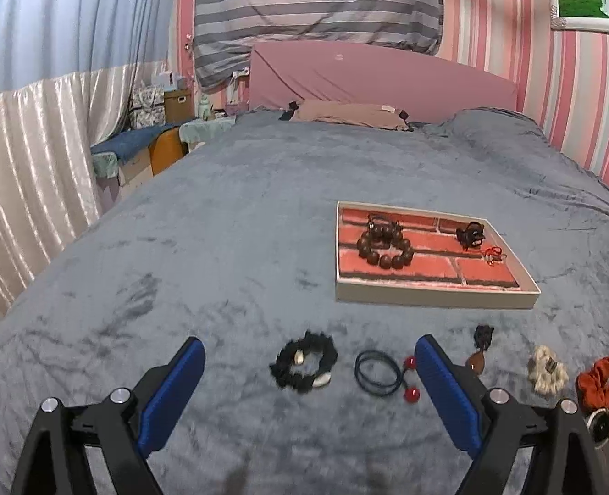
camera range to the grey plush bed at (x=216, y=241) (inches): 18.5
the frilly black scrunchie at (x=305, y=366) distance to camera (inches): 11.1
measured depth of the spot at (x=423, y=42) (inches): 58.5
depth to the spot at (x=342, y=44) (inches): 62.0
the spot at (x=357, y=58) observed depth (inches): 63.2
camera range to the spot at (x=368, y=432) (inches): 8.5
